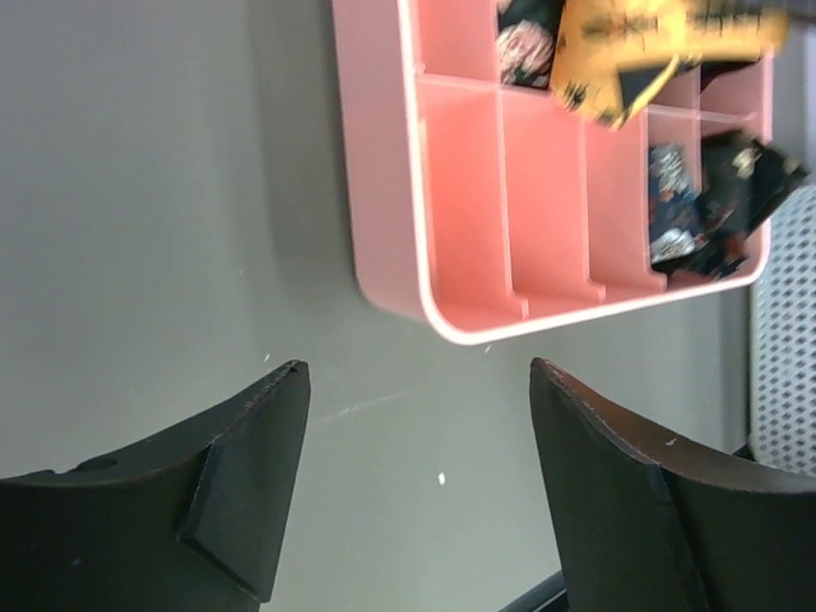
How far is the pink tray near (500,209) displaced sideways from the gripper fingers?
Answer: The TCP must translate sideways to align with the pink tray, by 1.6 in to the right.
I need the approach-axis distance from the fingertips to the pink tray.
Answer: The axial distance from the jaws to the pink tray is 4.7 in.
